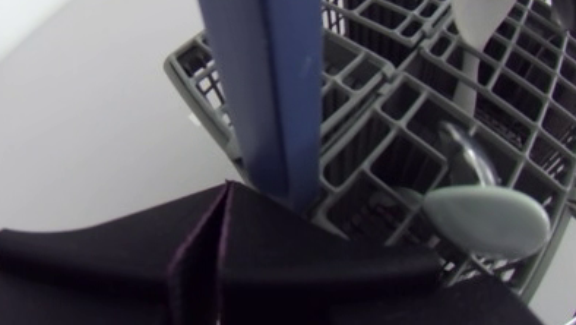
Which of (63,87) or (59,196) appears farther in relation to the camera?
(63,87)

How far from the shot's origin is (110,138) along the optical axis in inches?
10.25

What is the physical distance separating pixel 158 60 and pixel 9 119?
0.22 meters

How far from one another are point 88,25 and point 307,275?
0.45m

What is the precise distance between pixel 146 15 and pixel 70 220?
252mm

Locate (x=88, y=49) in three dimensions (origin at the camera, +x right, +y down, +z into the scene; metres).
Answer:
(-0.238, -0.129, 0.328)

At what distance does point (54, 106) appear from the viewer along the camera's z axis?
292mm

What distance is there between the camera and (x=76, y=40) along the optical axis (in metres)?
0.34

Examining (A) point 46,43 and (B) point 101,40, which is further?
(A) point 46,43

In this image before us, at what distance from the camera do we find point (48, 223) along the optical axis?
0.23 meters

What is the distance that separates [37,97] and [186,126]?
223 millimetres

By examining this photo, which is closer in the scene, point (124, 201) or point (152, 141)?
point (124, 201)

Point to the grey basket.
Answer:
(379, 28)

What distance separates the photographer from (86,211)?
230 millimetres

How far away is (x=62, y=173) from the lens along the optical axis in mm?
250

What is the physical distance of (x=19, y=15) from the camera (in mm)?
354

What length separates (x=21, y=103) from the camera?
12.05 inches

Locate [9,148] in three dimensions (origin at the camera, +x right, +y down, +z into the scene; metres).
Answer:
(-0.306, 0.000, 0.274)
